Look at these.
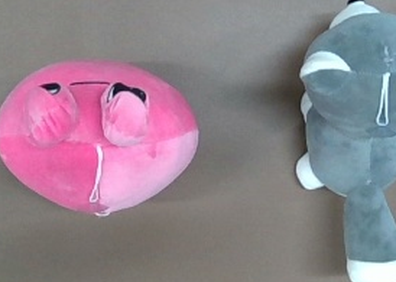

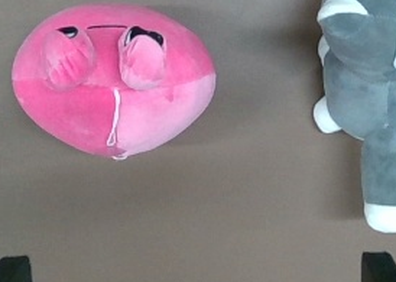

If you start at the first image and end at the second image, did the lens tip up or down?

Down

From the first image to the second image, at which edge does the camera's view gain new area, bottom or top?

Bottom

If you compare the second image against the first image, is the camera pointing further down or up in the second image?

Down

